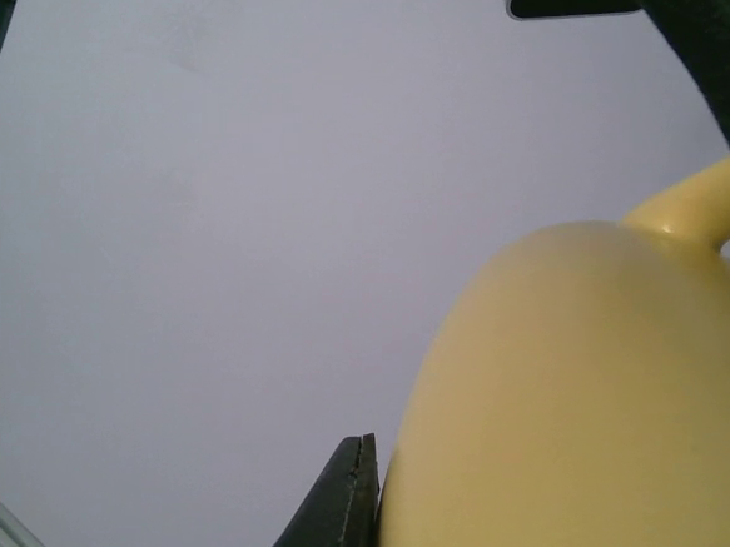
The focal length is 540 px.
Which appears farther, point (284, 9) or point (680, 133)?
point (284, 9)

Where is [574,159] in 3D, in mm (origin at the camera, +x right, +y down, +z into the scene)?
(162, -88, 411)

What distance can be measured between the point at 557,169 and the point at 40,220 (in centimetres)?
55.8

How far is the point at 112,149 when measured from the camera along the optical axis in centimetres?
58.0

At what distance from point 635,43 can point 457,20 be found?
13.8 centimetres

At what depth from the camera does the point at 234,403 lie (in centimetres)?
55.3

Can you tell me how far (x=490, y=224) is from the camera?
0.440m

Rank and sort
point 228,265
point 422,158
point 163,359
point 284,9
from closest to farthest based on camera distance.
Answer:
point 422,158, point 284,9, point 228,265, point 163,359

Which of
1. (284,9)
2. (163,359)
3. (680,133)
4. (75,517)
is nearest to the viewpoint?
(680,133)

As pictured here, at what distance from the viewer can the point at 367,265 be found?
48.5 cm

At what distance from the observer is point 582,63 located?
403 millimetres

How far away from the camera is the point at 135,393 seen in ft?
1.970

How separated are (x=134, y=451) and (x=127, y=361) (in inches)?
4.00

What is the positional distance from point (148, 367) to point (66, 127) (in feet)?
0.903

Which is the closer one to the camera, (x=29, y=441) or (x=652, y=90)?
(x=652, y=90)

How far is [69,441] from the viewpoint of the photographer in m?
0.644

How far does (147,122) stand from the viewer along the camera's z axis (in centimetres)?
56.1

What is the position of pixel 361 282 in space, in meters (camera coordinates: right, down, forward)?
(-0.003, 0.008, 0.489)

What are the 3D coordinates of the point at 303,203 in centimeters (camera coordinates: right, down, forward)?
(-5.6, -6.4, 50.3)

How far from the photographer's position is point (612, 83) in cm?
39.6

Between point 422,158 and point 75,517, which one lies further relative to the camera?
point 75,517

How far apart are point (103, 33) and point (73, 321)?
1.024 ft

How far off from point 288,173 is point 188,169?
0.370 feet
